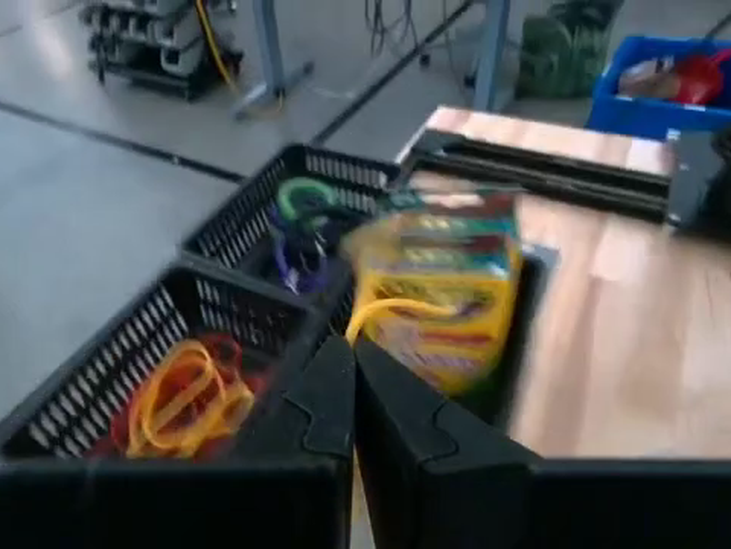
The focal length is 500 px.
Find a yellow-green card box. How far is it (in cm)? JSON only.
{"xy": [442, 290], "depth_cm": 24.2}
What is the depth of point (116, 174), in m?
2.38
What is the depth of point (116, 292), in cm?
179.1
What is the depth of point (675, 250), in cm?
53.9
